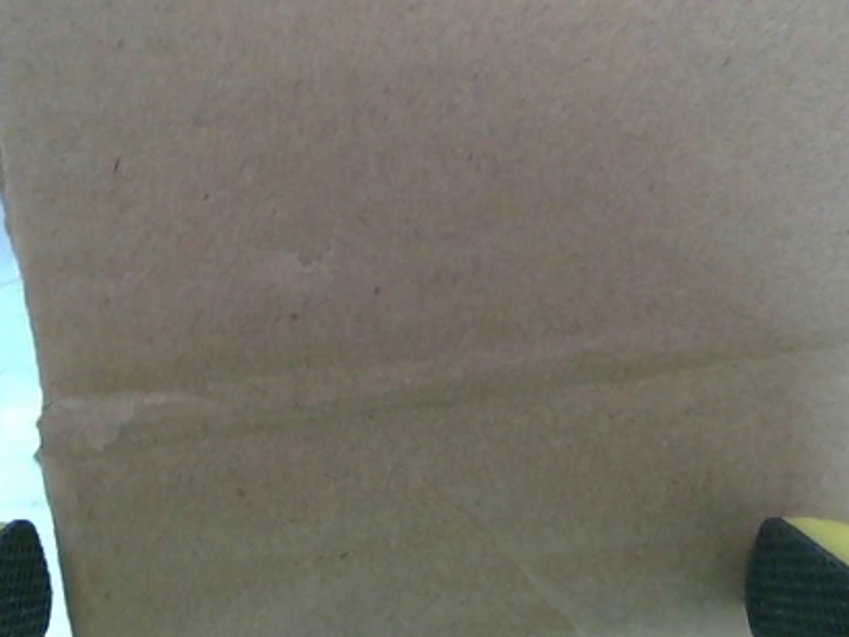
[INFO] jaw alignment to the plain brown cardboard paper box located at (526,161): Right: 18 mm, up: 36 mm.
